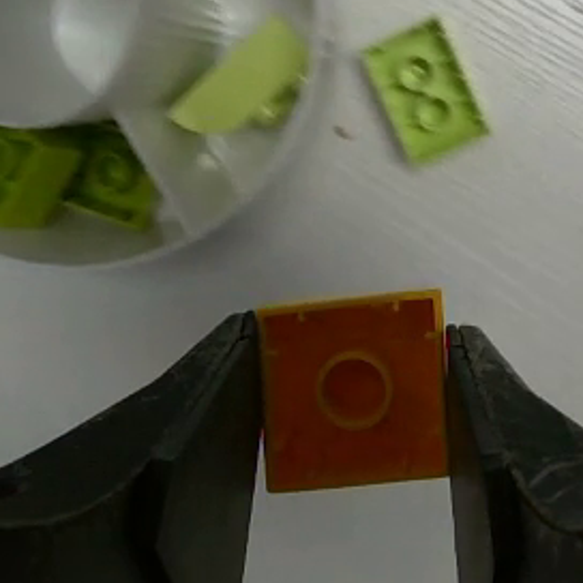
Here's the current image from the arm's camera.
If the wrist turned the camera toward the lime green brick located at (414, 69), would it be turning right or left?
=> right
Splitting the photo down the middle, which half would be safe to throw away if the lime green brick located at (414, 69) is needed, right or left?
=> left
